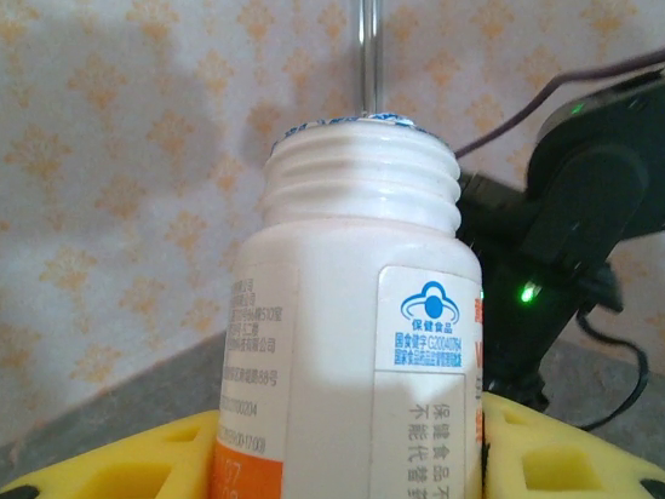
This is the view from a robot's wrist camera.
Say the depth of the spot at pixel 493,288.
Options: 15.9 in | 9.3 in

9.3 in

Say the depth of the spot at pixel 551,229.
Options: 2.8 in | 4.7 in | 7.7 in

7.7 in

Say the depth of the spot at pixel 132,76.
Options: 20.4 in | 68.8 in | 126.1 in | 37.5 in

20.4 in

